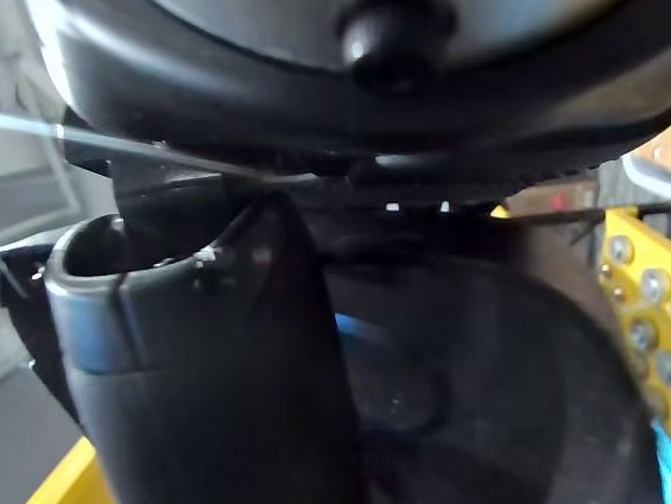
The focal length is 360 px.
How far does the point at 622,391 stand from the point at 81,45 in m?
0.123

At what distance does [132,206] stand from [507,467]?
11.0 centimetres

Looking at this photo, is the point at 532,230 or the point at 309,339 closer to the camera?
the point at 309,339

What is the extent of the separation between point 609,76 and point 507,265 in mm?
47

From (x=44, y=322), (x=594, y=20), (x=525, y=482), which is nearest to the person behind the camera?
(x=594, y=20)

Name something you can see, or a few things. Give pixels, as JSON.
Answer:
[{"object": "housing", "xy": [493, 385]}]

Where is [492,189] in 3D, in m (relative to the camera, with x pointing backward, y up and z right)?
(-0.072, 0.013, 0.032)

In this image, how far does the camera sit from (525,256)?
0.090m

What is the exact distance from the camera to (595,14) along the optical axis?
0.045 m

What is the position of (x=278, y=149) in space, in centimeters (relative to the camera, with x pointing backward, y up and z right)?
(-6.0, 1.7, -0.9)

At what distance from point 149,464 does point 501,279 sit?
0.082 m

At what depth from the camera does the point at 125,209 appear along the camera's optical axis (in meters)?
0.074

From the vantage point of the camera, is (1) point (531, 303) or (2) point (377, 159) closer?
(2) point (377, 159)

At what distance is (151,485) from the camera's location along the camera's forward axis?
2.58 inches

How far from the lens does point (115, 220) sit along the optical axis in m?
0.077

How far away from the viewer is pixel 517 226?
10.3 cm

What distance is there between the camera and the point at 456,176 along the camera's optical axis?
6.5 centimetres

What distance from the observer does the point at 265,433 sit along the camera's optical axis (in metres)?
0.061
